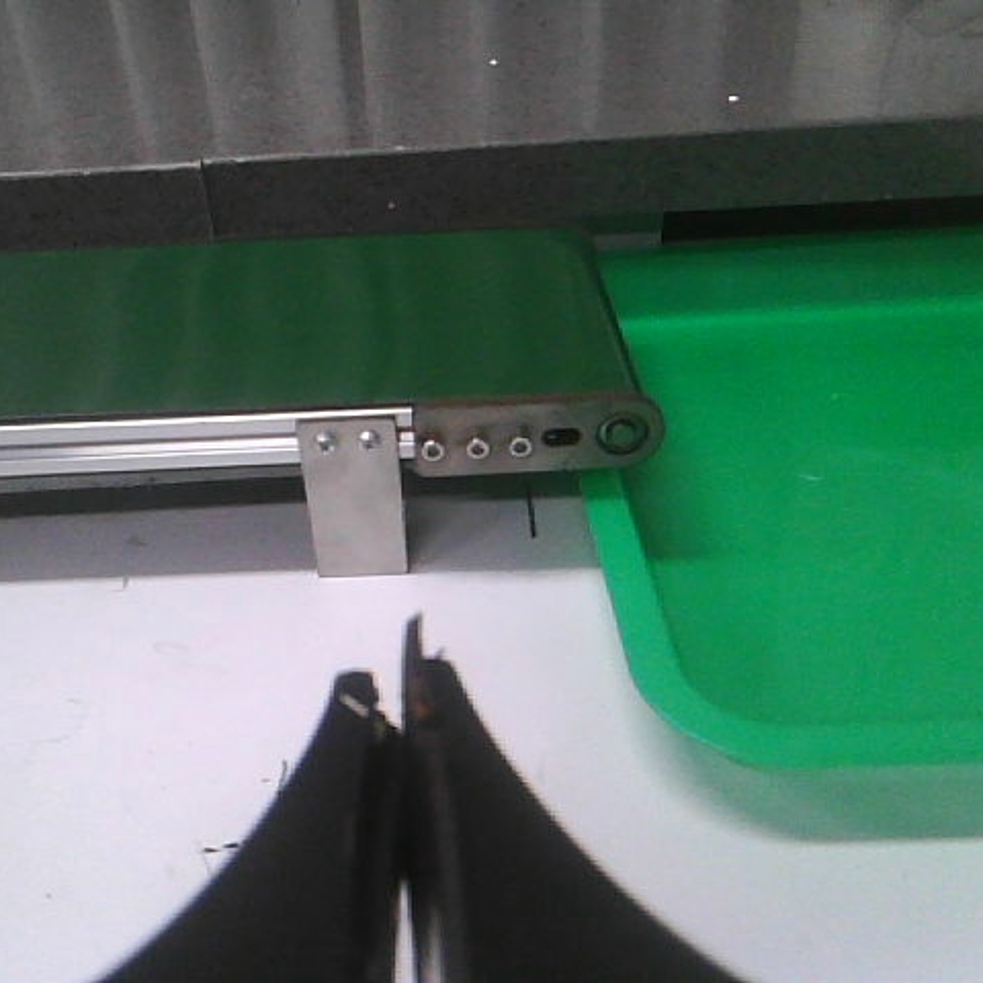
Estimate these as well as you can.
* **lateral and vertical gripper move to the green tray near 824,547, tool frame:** Right: 15.4 centimetres; down: 8.2 centimetres
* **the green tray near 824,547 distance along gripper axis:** 23.1 centimetres
